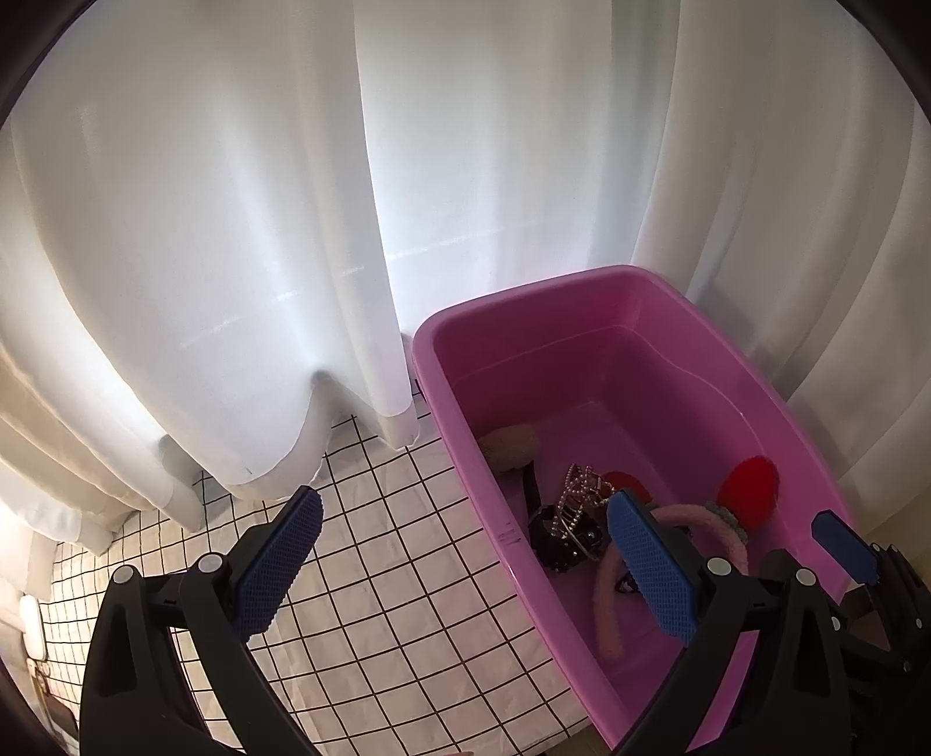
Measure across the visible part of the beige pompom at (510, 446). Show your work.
Actual size ≈ 4.5 cm
Endpoints: (504, 427), (518, 469)
Size in pixels = √((518 − 504)² + (469 − 427)²) = 44 px
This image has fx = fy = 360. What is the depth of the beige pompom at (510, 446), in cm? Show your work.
Depth = focal length × actual size ÷ size in pixels = 360 × 4.5 ÷ 44 = 36.8 cm
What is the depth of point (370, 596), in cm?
30.8
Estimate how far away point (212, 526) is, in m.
0.340
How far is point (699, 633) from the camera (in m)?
0.045
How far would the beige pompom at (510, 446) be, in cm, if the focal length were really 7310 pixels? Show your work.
Depth = focal length × actual size ÷ size in pixels = 7310 × 4.5 ÷ 44 = 747.6 cm
